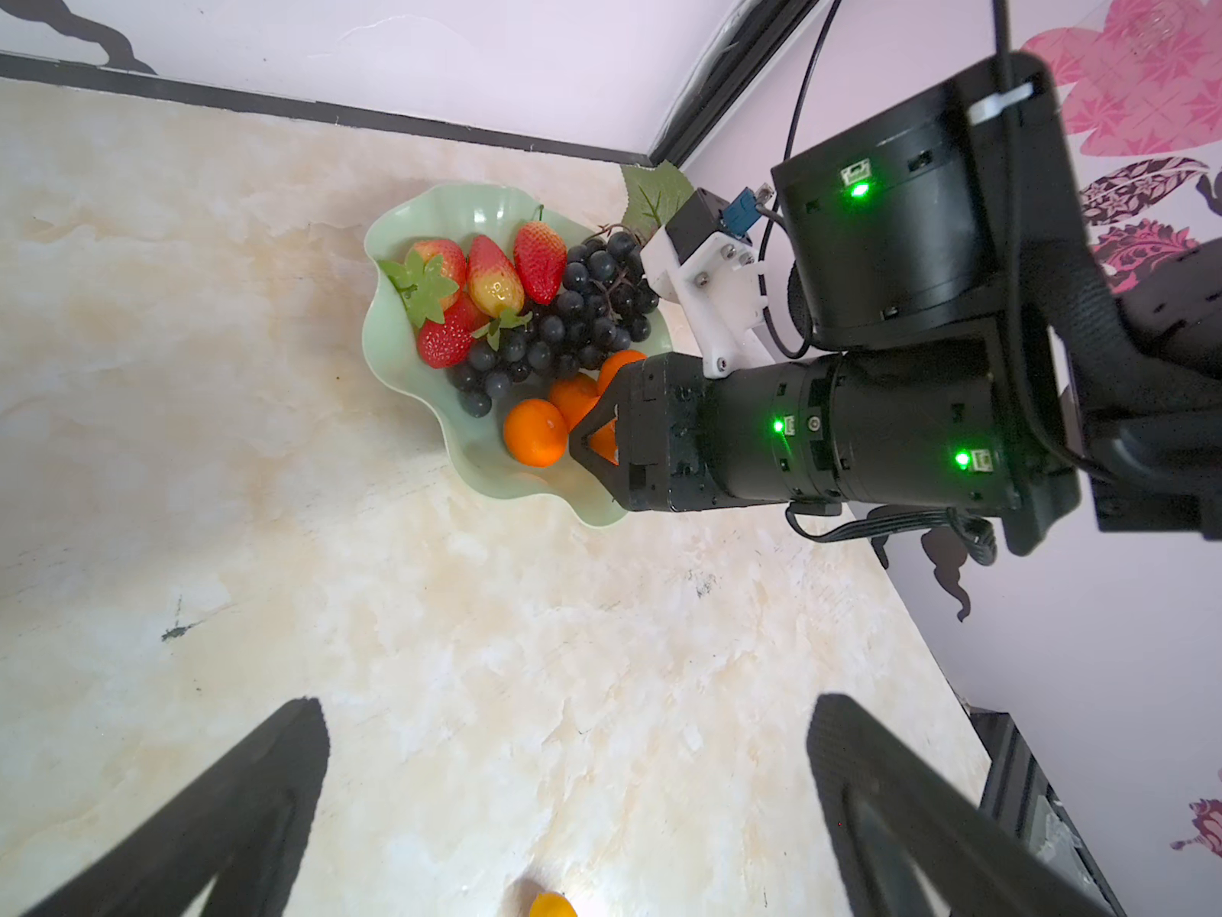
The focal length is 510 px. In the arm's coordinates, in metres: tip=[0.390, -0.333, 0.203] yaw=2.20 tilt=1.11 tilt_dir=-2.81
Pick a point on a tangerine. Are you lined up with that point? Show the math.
Tangerine: pixel (538, 431)
Going straight down, the gripper lands at: (343, 763)
Error right in the picture ~ 0.074 m
Error up in the picture ~ 0.168 m
Picture right, in the arm's axes = (cos(yaw), sin(yaw)) = (cos(2.20), sin(2.20)) = (-0.589, 0.808)
Picture up, in the arm's axes = (-sin(yaw), cos(yaw)) = (-0.808, -0.589)
Move = error right * picture right + error up * picture up = 0.074 * (-0.589, 0.808) + 0.168 * (-0.808, -0.589) = (-0.179, -0.039) m
Goal = tip + move = (0.390, -0.333) + (-0.179, -0.039) = (0.211, -0.372) m
Distance to move = sqrt((-0.179)**2 + (-0.039)**2) = 0.183 m
Lined up (within 0.02 m)? 0.183 >= 0.02, so no
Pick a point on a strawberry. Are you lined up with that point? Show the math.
Strawberry: pixel (538, 243)
Going straight down, the gripper lands at: (343, 763)
Error right in the picture ~ 0.050 m
Error up in the picture ~ 0.280 m
Picture right, in the arm's axes = (cos(yaw), sin(yaw)) = (cos(2.20), sin(2.20)) = (-0.589, 0.808)
Picture up, in the arm's axes = (-sin(yaw), cos(yaw)) = (-0.808, -0.589)
Move = error right * picture right + error up * picture up = 0.050 * (-0.589, 0.808) + 0.280 * (-0.808, -0.589) = (-0.256, -0.125) m
Goal = tip + move = (0.390, -0.333) + (-0.256, -0.125) = (0.134, -0.458) m
Distance to move = sqrt((-0.256)**2 + (-0.125)**2) = 0.285 m
Lined up (within 0.02 m)? 0.285 >= 0.02, so no
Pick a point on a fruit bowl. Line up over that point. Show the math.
Fruit bowl: pixel (457, 212)
Going straight down, the gripper lands at: (343, 763)
Error right in the picture ~ -0.004 m
Error up in the picture ~ 0.287 m
Picture right, in the arm's axes = (cos(yaw), sin(yaw)) = (cos(2.20), sin(2.20)) = (-0.589, 0.808)
Picture up, in the arm's axes = (-sin(yaw), cos(yaw)) = (-0.808, -0.589)
Move = error right * picture right + error up * picture up = -0.004 * (-0.589, 0.808) + 0.287 * (-0.808, -0.589) = (-0.230, -0.172) m
Goal = tip + move = (0.390, -0.333) + (-0.230, -0.172) = (0.160, -0.505) m
Distance to move = sqrt((-0.230)**2 + (-0.172)**2) = 0.287 m
Lined up before moving (within 0.02 m)? 0.287 >= 0.02, so no
